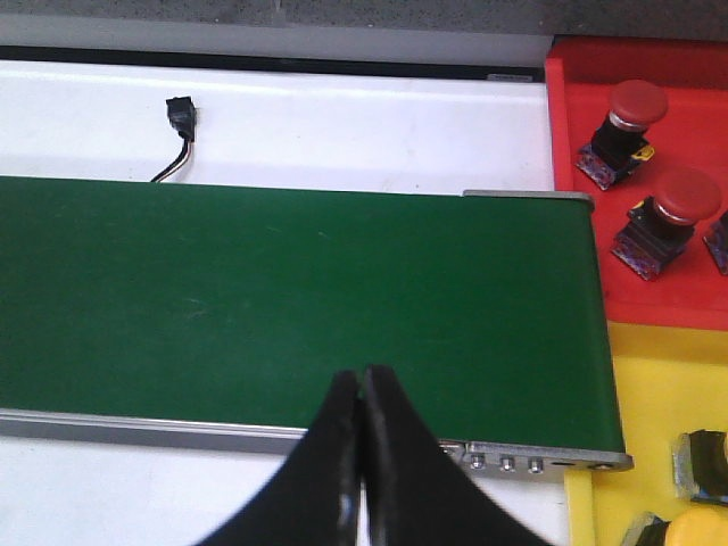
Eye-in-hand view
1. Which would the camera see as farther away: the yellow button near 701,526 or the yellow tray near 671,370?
The yellow tray.
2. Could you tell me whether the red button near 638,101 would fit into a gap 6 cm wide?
Yes.
